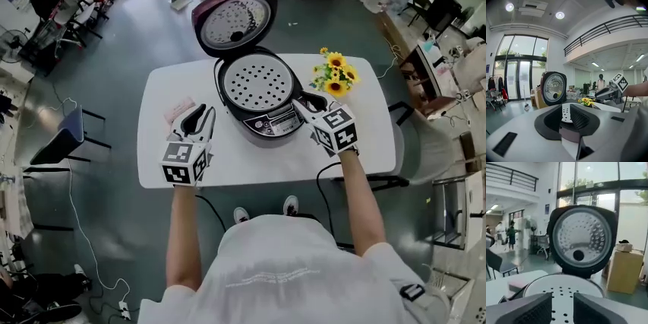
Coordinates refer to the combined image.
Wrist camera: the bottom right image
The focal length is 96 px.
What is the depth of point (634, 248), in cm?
246.7
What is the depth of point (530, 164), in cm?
381.5
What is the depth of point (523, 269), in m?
2.591
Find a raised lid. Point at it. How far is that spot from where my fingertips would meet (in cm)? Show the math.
Where the fingertips would meet: at (557, 292), depth: about 10.7 cm
Raised lid: at (582, 239), depth: about 37.9 cm
Forward = object depth - fingertip depth = 37.9 - 10.7 = 27.2 cm
Right of the fingertips: about 8.2 cm
Down from the fingertips: about -8.4 cm
Total distance = sqrt(forward^2 + right^2 + down^2) = sqrt(27.2^2 + 8.2^2 + (-8.4)^2) = 29.6 cm
